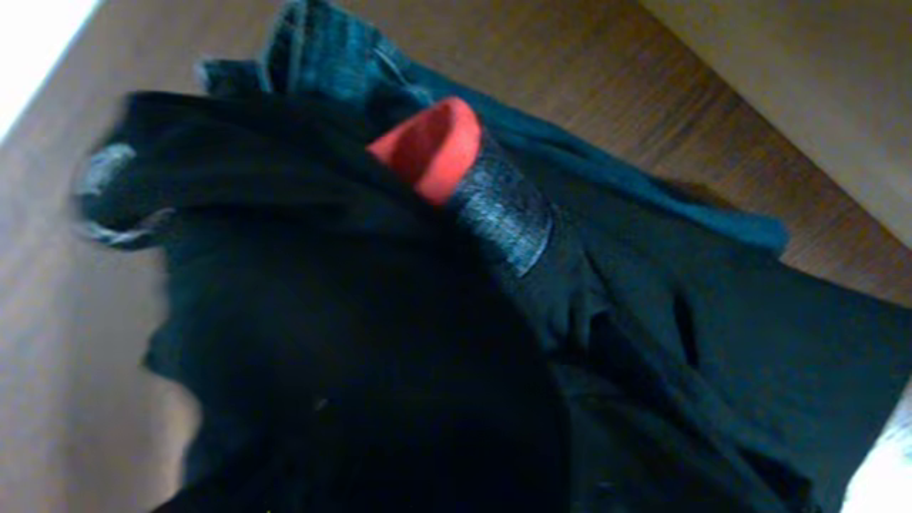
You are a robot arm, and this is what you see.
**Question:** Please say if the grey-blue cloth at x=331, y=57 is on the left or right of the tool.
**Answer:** left

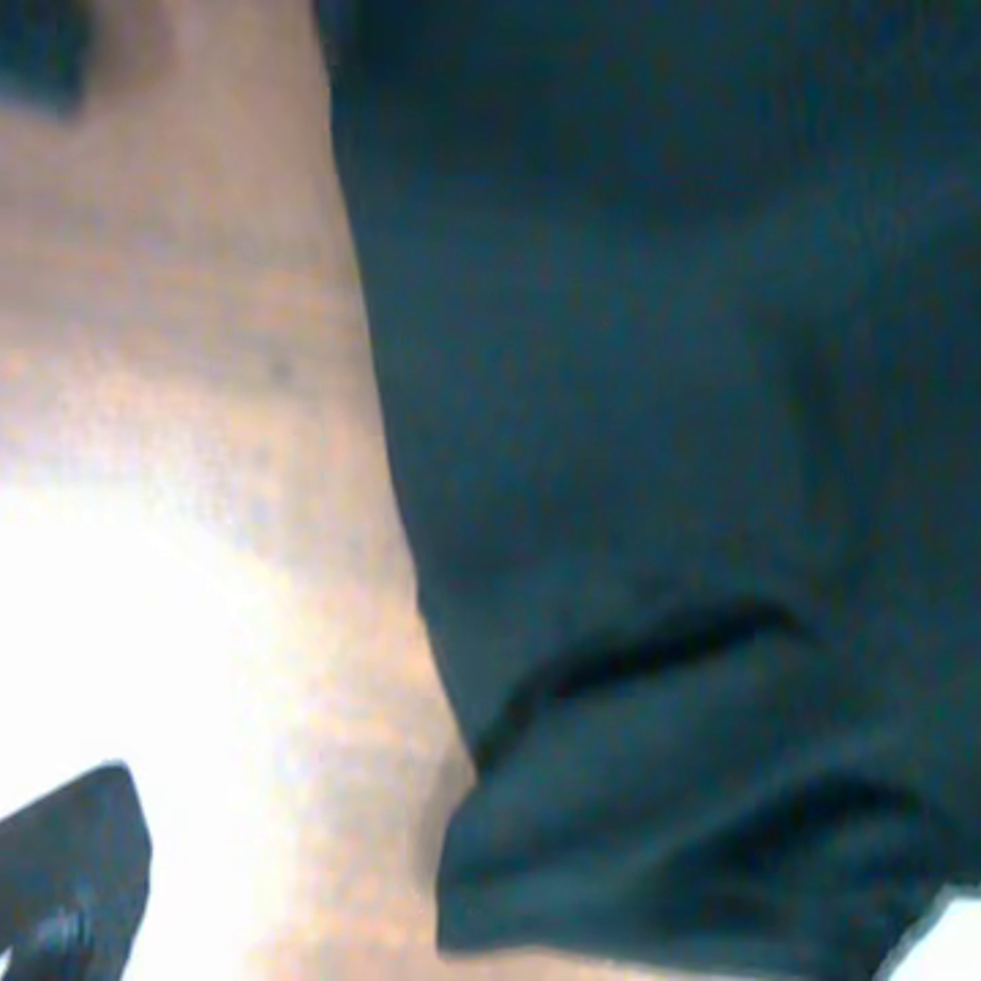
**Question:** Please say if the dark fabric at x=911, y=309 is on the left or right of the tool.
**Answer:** right

